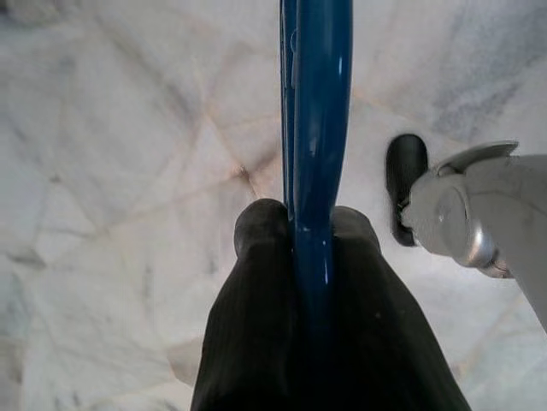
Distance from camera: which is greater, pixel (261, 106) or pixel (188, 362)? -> pixel (188, 362)
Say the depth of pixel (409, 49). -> 55.5 cm
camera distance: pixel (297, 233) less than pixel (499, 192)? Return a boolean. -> true
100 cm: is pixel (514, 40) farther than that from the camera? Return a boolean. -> false
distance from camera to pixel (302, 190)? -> 6.4 cm
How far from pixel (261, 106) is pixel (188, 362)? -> 60.9 cm
